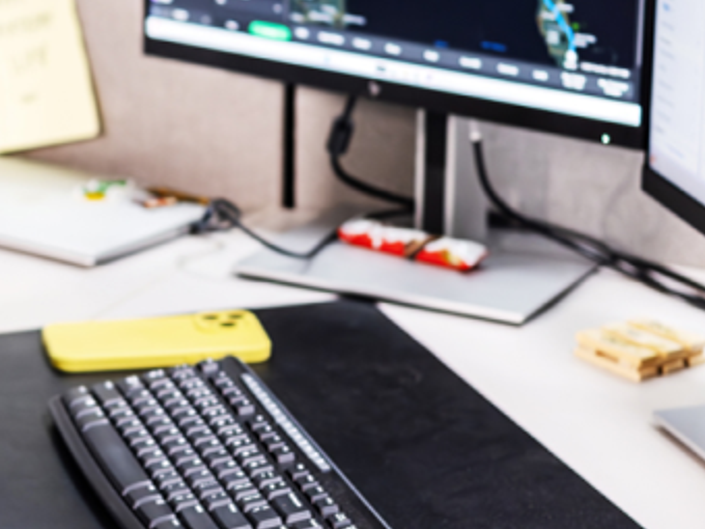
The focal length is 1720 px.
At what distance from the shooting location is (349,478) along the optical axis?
3.62 ft

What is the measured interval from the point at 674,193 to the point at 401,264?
27cm

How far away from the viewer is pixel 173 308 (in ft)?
4.54

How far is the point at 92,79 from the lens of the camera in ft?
5.46

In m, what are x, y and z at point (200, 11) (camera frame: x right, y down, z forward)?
(-0.13, -0.22, 1.51)

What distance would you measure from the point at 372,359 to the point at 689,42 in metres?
0.32

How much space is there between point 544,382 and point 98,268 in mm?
415

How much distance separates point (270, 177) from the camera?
5.40 feet

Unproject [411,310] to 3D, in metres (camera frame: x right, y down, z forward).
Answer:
(0.05, 0.04, 1.40)

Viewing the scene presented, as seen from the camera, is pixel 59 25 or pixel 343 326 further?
pixel 59 25

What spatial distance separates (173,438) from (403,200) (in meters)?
0.57

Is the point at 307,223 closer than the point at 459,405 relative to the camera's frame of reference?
No

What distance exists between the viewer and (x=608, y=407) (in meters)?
1.23

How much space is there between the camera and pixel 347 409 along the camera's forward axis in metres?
1.20

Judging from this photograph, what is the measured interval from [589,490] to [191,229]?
0.56 meters

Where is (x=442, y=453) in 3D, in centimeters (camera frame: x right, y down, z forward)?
(6, 12, 114)

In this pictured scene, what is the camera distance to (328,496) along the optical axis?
3.35ft

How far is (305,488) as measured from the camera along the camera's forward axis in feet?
3.39

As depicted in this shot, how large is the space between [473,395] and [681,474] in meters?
0.16

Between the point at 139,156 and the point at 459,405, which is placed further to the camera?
the point at 139,156

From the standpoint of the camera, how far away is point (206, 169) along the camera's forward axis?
166 cm
